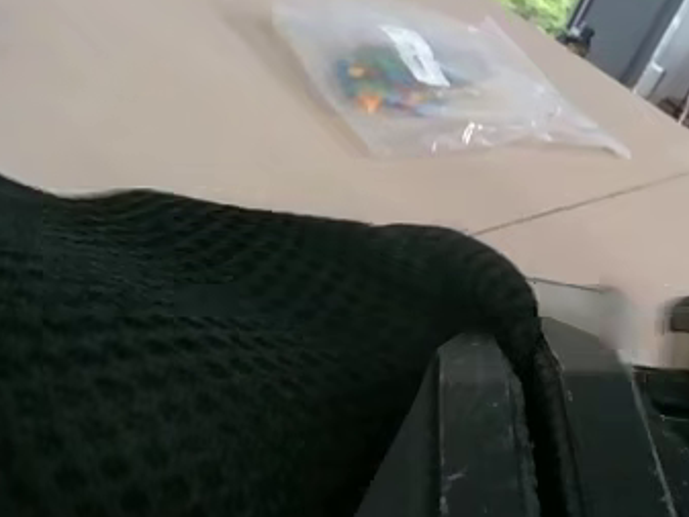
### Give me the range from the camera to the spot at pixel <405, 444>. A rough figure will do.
Depth: 7 cm.

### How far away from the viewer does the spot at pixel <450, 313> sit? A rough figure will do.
It's about 10 cm away.

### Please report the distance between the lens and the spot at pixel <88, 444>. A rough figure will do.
I'd say 8 cm.

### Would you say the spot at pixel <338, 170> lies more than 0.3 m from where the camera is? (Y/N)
Y

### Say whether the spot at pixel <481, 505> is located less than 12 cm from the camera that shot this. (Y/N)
Y

